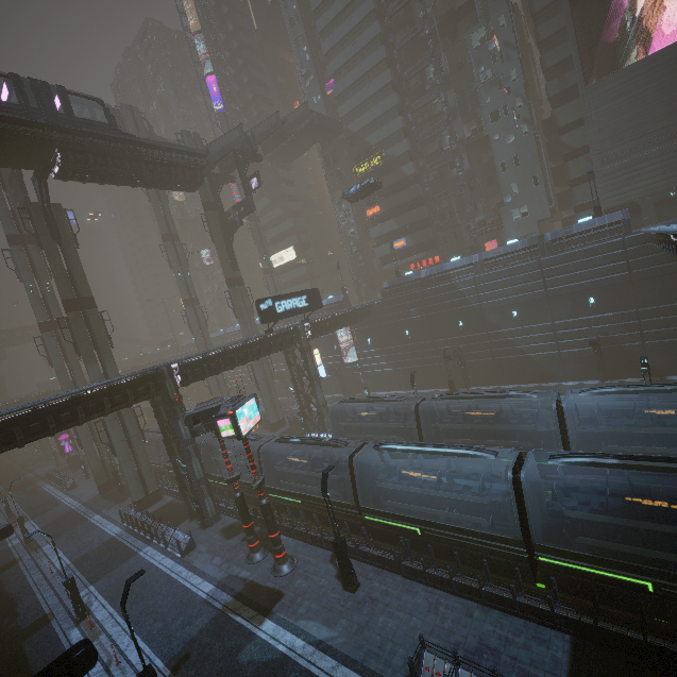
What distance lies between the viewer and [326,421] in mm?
35201

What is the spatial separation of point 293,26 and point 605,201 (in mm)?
51830

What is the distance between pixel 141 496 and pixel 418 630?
26.5 metres

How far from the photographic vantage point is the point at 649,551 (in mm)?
10993

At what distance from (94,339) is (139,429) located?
29.0 feet

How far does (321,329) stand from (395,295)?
449 inches

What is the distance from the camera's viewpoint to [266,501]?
17.9m

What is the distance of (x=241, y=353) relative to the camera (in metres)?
28.7

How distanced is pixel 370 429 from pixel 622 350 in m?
22.7

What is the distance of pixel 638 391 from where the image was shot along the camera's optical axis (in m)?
16.2

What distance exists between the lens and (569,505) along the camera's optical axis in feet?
40.9

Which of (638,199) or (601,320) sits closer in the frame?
(601,320)

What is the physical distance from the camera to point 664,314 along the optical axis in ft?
89.0

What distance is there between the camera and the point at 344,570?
50.9ft

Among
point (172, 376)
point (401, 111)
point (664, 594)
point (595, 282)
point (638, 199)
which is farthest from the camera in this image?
point (401, 111)

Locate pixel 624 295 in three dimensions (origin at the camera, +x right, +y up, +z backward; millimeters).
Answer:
(23925, 3547, -28492)

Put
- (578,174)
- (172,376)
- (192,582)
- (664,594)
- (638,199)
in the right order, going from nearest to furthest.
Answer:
(664,594)
(192,582)
(172,376)
(638,199)
(578,174)

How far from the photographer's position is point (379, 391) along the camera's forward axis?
4637cm

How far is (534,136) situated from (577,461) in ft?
135

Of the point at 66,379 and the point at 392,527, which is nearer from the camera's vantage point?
the point at 392,527

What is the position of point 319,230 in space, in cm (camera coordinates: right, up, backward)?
(-391, 2221, -6979)

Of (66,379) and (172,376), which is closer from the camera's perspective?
(172,376)

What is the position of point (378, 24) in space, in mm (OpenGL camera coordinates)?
(5213, 40375, -43896)
